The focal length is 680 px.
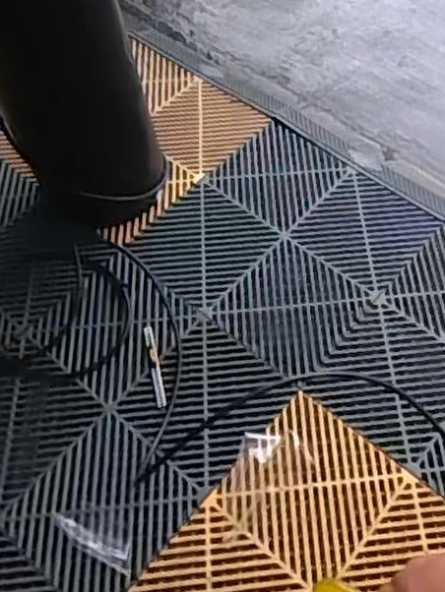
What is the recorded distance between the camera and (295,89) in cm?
134.8

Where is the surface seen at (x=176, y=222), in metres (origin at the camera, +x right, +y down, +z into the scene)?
(-0.075, -0.129, 1.179)

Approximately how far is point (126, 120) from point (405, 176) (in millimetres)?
498

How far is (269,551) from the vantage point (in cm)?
90.1

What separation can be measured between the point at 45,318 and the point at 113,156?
0.272 meters

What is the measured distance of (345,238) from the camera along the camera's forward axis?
3.679 ft

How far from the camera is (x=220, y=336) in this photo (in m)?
1.064

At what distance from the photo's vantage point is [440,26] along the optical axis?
1.438 meters

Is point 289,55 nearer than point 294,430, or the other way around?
point 294,430

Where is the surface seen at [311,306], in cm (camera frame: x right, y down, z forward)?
(14.3, 1.5, 106.8)

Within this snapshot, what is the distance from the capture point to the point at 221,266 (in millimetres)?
1127

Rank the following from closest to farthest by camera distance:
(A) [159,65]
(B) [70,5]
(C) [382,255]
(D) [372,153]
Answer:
(B) [70,5] < (C) [382,255] < (D) [372,153] < (A) [159,65]

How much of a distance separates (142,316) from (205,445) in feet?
0.753

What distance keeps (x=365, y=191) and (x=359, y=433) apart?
1.426ft

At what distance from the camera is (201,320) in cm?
107.5

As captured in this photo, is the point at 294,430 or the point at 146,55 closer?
the point at 294,430

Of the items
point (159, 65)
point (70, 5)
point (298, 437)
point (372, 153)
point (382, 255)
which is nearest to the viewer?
point (70, 5)

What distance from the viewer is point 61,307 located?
1116 millimetres

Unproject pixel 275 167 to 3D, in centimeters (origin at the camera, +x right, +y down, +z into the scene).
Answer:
(9.8, -23.6, 122.0)

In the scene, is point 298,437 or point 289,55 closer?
point 298,437

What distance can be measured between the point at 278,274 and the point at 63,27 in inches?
19.14

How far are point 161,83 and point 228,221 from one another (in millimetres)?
377

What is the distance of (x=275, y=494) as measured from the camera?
930 mm
